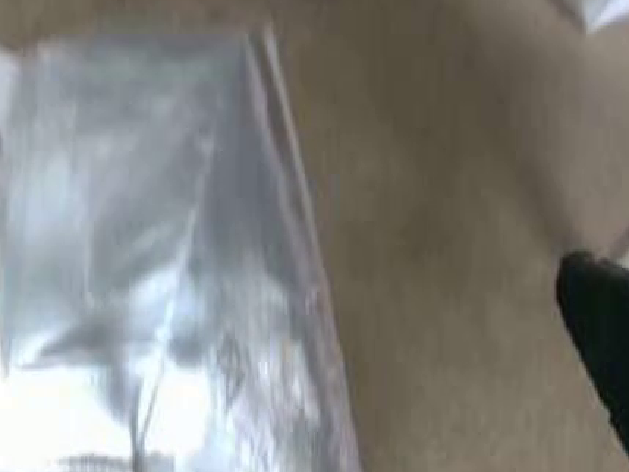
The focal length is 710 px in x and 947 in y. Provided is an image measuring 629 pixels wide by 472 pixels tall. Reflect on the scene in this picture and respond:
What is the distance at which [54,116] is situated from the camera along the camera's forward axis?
0.274 m

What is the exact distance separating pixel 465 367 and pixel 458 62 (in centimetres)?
38.4

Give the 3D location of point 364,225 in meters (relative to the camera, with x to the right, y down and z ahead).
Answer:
(0.047, -0.008, 0.721)

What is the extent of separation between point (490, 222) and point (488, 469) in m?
0.244

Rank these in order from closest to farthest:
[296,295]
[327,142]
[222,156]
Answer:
[296,295] < [222,156] < [327,142]

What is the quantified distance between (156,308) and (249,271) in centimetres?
11.9

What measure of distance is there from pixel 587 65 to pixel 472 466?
24.03 inches

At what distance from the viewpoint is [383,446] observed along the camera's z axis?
584 millimetres

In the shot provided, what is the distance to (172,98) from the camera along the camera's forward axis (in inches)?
11.67

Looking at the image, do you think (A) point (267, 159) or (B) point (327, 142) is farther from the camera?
(B) point (327, 142)

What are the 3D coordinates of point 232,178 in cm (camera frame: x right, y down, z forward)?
(-3.6, -1.8, 30.5)

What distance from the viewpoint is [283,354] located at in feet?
0.841

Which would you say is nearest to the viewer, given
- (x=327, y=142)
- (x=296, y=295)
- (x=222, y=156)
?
(x=296, y=295)

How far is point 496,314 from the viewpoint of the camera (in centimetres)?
71.7

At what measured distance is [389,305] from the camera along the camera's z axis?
67.0cm

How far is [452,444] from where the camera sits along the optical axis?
60.9 centimetres

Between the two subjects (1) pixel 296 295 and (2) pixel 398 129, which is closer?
(1) pixel 296 295

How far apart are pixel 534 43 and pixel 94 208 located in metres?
0.845

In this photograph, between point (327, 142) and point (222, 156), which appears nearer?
point (222, 156)

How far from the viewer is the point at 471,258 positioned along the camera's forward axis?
74.8 centimetres

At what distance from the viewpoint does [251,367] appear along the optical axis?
28.0 cm

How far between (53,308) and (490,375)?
1.405ft

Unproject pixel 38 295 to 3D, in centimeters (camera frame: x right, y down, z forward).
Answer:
(-14.1, 2.3, 34.8)
